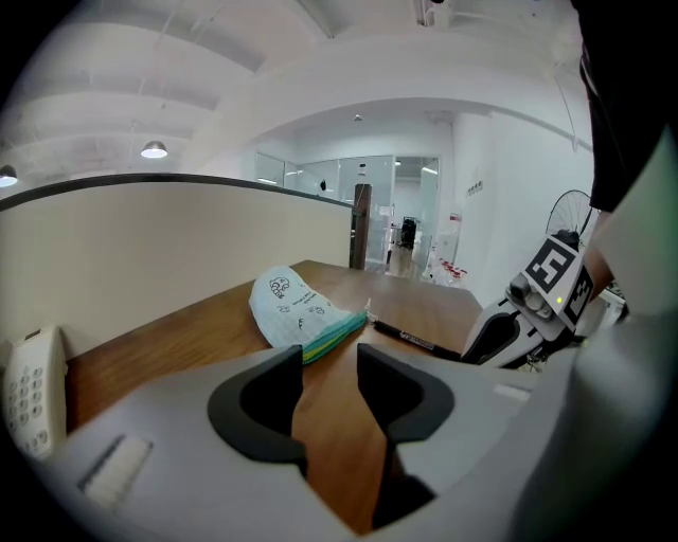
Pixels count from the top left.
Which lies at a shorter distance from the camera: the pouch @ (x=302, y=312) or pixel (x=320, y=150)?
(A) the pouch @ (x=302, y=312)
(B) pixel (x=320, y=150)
(A)
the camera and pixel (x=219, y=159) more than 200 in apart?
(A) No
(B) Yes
(A)
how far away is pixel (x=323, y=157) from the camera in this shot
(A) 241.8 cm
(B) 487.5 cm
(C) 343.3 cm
(C)
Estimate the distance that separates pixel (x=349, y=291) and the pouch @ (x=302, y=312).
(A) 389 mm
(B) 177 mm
(B)
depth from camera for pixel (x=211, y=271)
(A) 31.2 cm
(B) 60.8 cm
(A)
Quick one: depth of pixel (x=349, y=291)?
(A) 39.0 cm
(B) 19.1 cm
(A)
